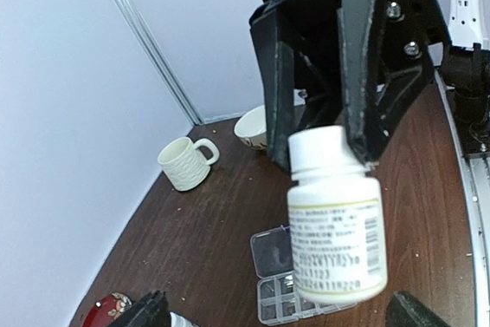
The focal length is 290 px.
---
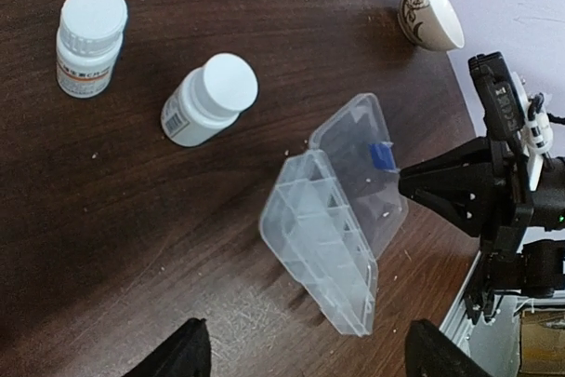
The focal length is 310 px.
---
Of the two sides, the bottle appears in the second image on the left.
